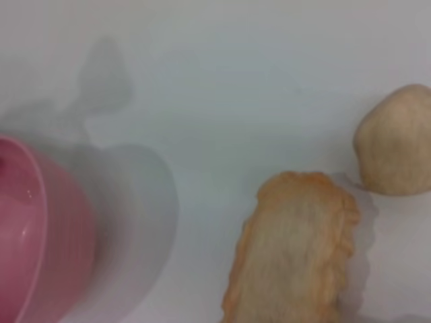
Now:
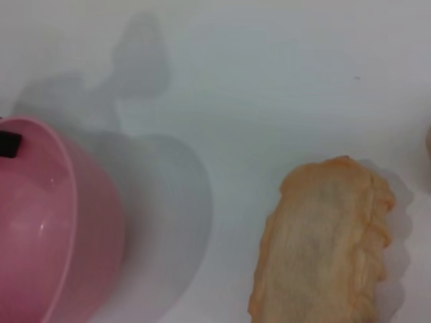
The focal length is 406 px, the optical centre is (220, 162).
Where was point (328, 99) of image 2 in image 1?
[272, 112]
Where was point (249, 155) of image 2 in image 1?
[208, 166]
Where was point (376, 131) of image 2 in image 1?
[313, 137]
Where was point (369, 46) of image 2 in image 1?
[304, 63]
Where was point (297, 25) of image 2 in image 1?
[244, 47]
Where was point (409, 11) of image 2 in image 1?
[337, 30]
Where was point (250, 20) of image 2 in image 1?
[204, 44]
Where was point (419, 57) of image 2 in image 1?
[346, 71]
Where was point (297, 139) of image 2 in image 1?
[248, 149]
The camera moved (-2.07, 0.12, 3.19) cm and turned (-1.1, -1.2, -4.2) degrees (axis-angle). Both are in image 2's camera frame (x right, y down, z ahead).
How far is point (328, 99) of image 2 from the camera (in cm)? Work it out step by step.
Same point in image 1: (272, 112)
Lens distortion: small
Corrected for the turn = (272, 112) rotated by (1.1, 1.2, 4.2) degrees = (285, 108)
Parallax in x = 285 − 328 = -43 px
Pixels from centre = 285 − 220 = 65 px
Depth = (focal length × move right − pixels from centre × move ahead) ÷ parallax = (406 × (-2.07) − 65 × 3.19) ÷ (-43) = (-840.42 − 207.35) ÷ (-43) = -1047.77 ÷ (-43) = 24.4 cm
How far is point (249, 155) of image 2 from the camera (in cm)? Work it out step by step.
Same point in image 1: (208, 166)
Lens distortion: small
Corrected for the turn = (208, 166) rotated by (1.1, 1.2, 4.2) degrees = (217, 158)
Parallax in x = 217 − 249 = -32 px
Pixels from centre = 217 − 220 = -3 px
Depth = (focal length × move right − pixels from centre × move ahead) ÷ parallax = (406 × (-2.07) − (-3) × 3.19) ÷ (-32) = (-840.42 − (-9.57)) ÷ (-32) = -830.85 ÷ (-32) = 26.0 cm
